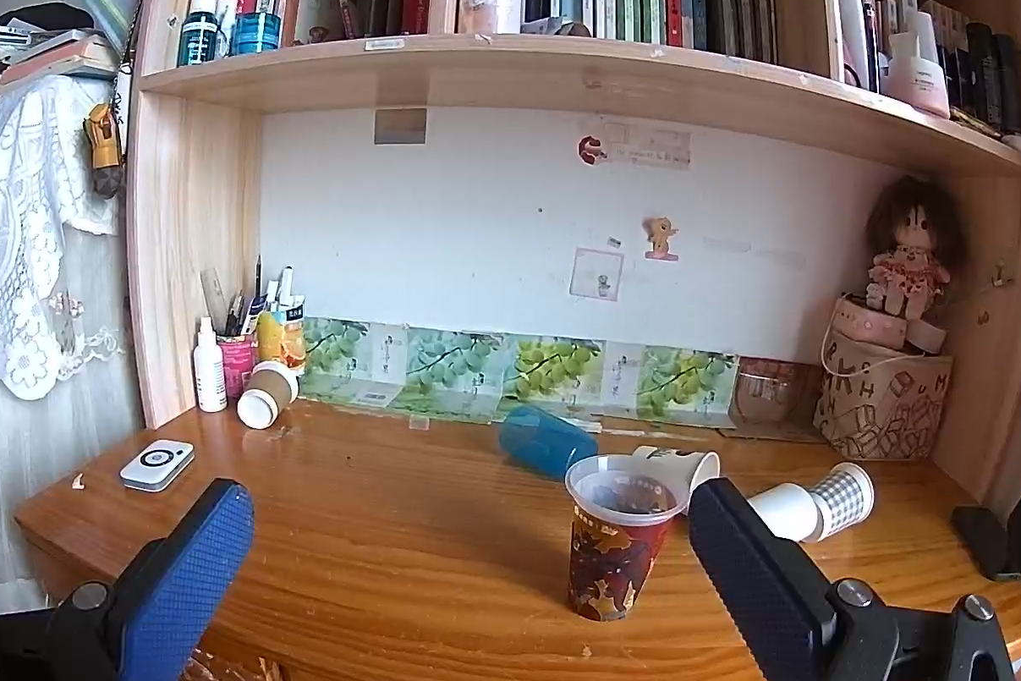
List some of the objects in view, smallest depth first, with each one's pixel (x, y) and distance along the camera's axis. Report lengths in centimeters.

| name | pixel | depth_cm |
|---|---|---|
| white checkered cup | [844, 497] | 40.4 |
| white electronic device | [155, 468] | 48.2 |
| white bottle | [208, 365] | 67.2 |

